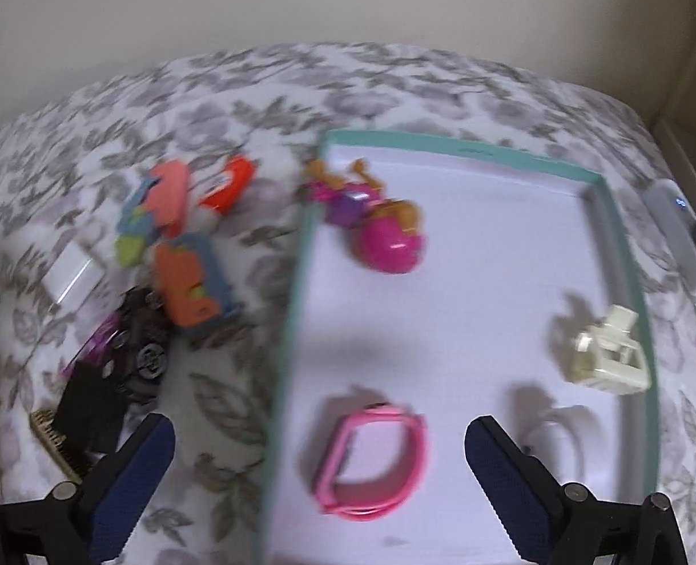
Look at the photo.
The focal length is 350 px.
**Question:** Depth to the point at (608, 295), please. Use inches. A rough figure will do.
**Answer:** about 8 in

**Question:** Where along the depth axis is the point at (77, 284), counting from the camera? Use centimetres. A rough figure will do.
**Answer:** about 20 cm

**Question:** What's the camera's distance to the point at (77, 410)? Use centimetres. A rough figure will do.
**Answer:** about 15 cm

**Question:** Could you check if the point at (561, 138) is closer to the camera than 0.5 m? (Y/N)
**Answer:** Y

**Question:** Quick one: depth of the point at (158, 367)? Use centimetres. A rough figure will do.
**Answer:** about 17 cm

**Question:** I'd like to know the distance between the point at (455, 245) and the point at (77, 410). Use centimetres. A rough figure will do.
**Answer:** about 26 cm

